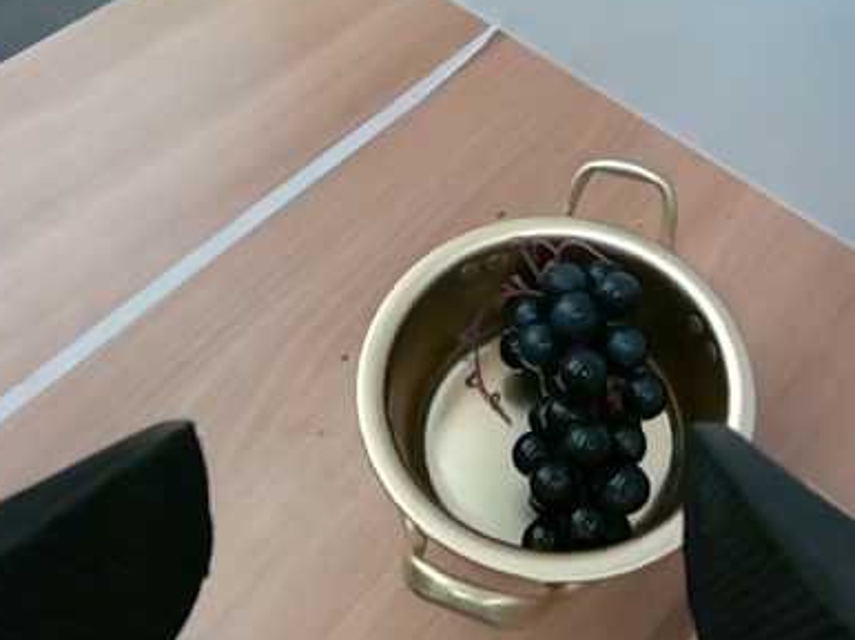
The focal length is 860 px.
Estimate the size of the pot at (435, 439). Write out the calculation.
Actual span ~ 16.4 cm
Edges: (381, 480), (727, 310)
Span in pixels = sqrt((727 - 381)**2 + (480 - 310)**2) = 386 px
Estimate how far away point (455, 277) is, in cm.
40.0
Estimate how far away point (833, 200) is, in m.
0.48
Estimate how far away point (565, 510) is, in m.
0.35
